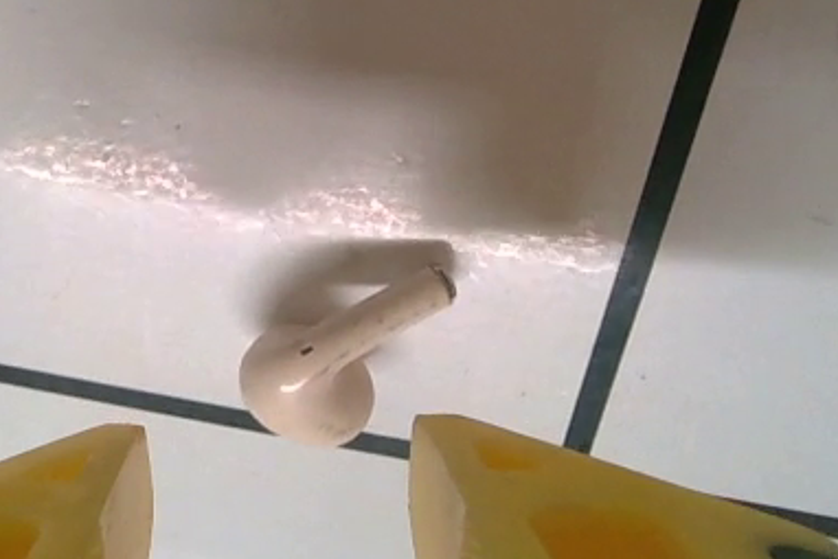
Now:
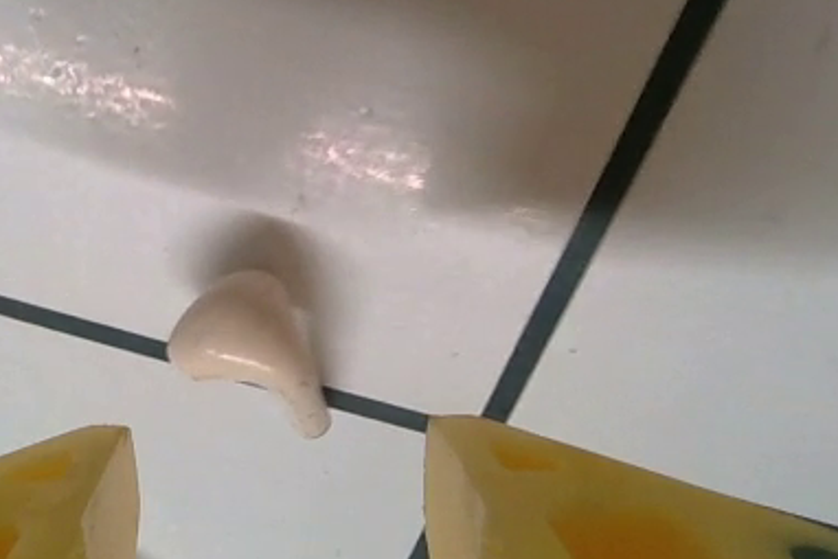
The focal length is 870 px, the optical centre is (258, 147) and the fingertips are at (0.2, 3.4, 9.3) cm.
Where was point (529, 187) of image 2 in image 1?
[570, 217]
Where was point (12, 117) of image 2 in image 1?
[69, 203]
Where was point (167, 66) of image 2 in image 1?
[207, 139]
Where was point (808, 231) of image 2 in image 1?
out of view
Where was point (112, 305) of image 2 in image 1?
[184, 377]
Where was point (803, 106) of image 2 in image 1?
[831, 106]
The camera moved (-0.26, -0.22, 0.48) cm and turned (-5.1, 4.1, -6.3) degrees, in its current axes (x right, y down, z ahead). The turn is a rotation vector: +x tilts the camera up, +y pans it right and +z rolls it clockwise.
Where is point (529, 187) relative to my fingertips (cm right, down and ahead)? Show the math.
In image 1: (570, 217)
Lens distortion: small
With the camera's turn undone = (570, 217) rotated by (5.1, -4.1, 6.3) degrees = (495, 168)
Disparity in x = 495 - 529 = -34 px
Pixels from centre = 495 - 258 = 237 px
Depth = (focal length × move right - pixels from centre × move ahead) / disparity = (870 × (-0.26) - 237 × 0.48) / (-34) = (-226.2 - 113.76) / (-34) = -339.96 / (-34) = 10.0 cm
Right of the camera = (x - centre x) × depth / focal length = (529 - 258) × 10.0 / 870 = 3.1 cm
Down from the camera = (y - centre y) × depth / focal length = (187 - 147) × 10.0 / 870 = 0.5 cm
From the fingertips = (right, down, depth) - fingertips = (3.1, 0.5, 10.0) - (0.2, 3.4, 9.3) = (2.9, -2.9, 0.7) cm
Between the fingers? no
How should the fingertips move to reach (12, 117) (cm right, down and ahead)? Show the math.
In image 1: (69, 203)
Lens distortion: small
With the camera's turn undone = (69, 203) rotated by (5.1, -4.1, 6.3) degrees = (2, 101)
Disparity in y = 101 - 117 = -16 px
Pixels from centre = 101 - 147 = -46 px
Depth = (focal length × move down - pixels from centre × move ahead) / disparity = (870 × (-0.22) - (-46) × 0.48) / (-16) = (-191.4 - (-22.08)) / (-16) = -169.32 / (-16) = 10.6 cm
Right of the camera = (x - centre x) × depth / focal length = (12 - 258) × 10.6 / 870 = -3.0 cm
Down from the camera = (y - centre y) × depth / focal length = (117 - 147) × 10.6 / 870 = -0.4 cm
From the fingertips = (right, down, depth) - fingertips = (-3.0, -0.4, 10.6) - (0.2, 3.4, 9.3) = (-3.2, -3.8, 1.3) cm
Between the fingers? no
